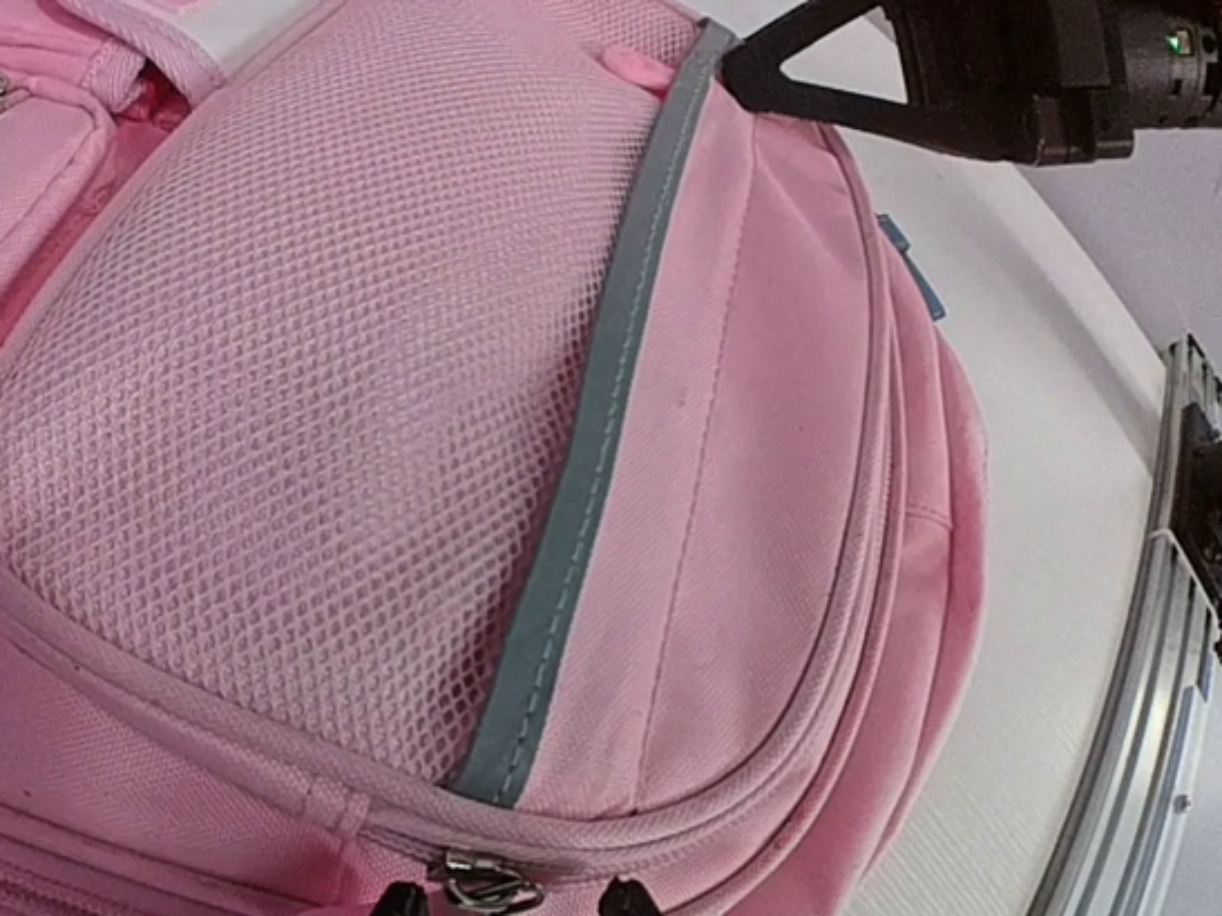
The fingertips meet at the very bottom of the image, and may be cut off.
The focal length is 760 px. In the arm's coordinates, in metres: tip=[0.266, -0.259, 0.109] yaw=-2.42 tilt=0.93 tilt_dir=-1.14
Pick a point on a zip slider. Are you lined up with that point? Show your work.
Zip slider: pixel (488, 888)
Going straight down, the gripper lands at: (521, 905)
Error right in the image: about -0.004 m
Error up in the image: about 0.003 m
Image right, in the arm's axes = (cos(yaw), sin(yaw)) = (cos(-2.42), sin(-2.42)) = (-0.751, -0.661)
Image up, in the arm's axes = (-sin(yaw), cos(yaw)) = (0.661, -0.751)
Move = error right * image right + error up * image up = -0.004 * (-0.751, -0.661) + 0.003 * (0.661, -0.751) = (0.005, 0.000) m
New position = tip + move = (0.266, -0.259) + (0.005, 0.000) = (0.271, -0.259) m
Distance to move = sqrt(0.005^2 + 0.000^2) = 0.005 m
Lined up (within 0.02 m)? 0.005 < 0.02, so yes
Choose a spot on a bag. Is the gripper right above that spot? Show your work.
Bag: pixel (459, 497)
Going straight down, the gripper lands at: (521, 905)
Error right in the image: about -0.013 m
Error up in the image: about 0.057 m
Image right, in the arm's axes = (cos(yaw), sin(yaw)) = (cos(-2.42), sin(-2.42)) = (-0.751, -0.661)
Image up, in the arm's axes = (-sin(yaw), cos(yaw)) = (0.661, -0.751)
Move = error right * image right + error up * image up = -0.013 * (-0.751, -0.661) + 0.057 * (0.661, -0.751) = (0.047, -0.034) m
New position = tip + move = (0.266, -0.259) + (0.047, -0.034) = (0.313, -0.293) m
Distance to move = sqrt(0.047^2 + (-0.034)^2) = 0.058 m
Lined up (within 0.02 m)? 0.058 >= 0.02, so no
